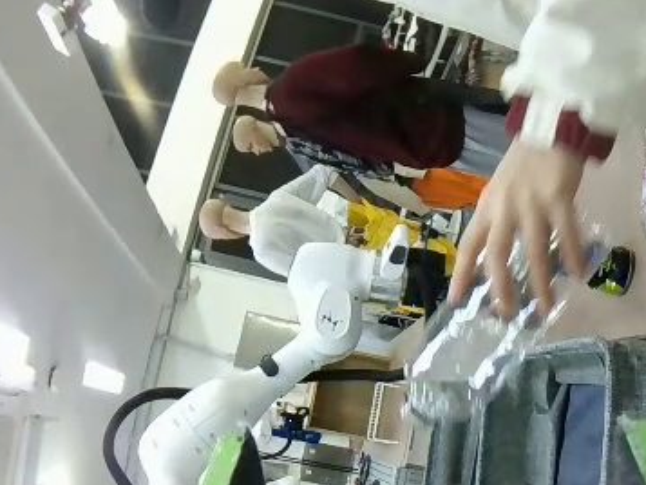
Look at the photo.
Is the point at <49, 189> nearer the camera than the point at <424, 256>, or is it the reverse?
the point at <424, 256>
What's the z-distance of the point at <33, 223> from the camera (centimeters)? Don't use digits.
two hundred ninety-six centimetres
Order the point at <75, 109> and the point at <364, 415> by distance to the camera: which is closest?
the point at <364, 415>
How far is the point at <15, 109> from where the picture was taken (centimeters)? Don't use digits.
two hundred fifty-nine centimetres
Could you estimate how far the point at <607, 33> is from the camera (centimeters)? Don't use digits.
forty-two centimetres
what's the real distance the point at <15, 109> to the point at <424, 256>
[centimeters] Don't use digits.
two hundred twenty-six centimetres
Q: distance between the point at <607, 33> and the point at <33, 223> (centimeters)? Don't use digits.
two hundred ninety-nine centimetres
